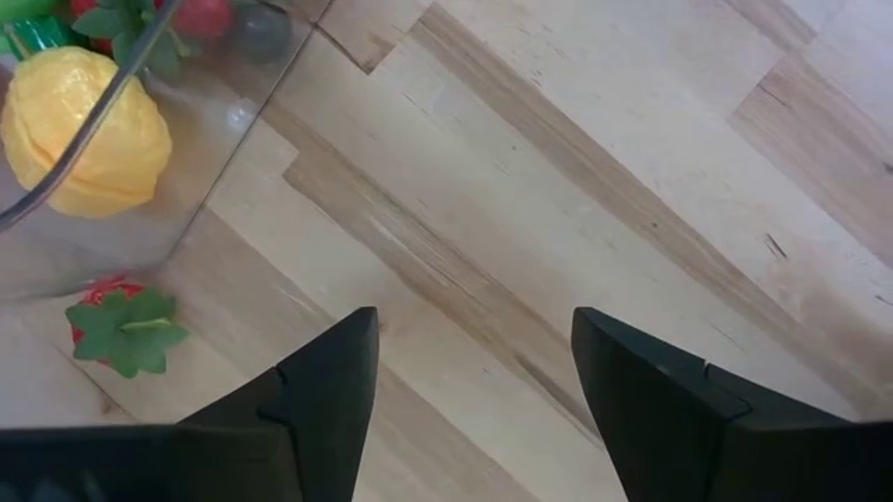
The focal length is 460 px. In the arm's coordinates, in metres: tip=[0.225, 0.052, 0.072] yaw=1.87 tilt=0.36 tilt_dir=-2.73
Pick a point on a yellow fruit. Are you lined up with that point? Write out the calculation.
Yellow fruit: pixel (60, 81)
Where the gripper would land: (477, 293)
Offset right in the image ≈ -0.141 m
Offset up in the image ≈ 0.073 m
Image right, in the arm's axes = (cos(yaw), sin(yaw)) = (cos(1.87), sin(1.87)) = (-0.295, 0.956)
Image up, in the arm's axes = (-sin(yaw), cos(yaw)) = (-0.956, -0.295)
Move = offset right * image right + offset up * image up = -0.141 * (-0.295, 0.956) + 0.073 * (-0.956, -0.295) = (-0.028, -0.156) m
Target = tip + move = (0.225, 0.052) + (-0.028, -0.156) = (0.197, -0.104) m
Distance to move = sqrt((-0.028)^2 + (-0.156)^2) = 0.158 m
Lined up (within 0.02 m)? 0.158 >= 0.02, so no
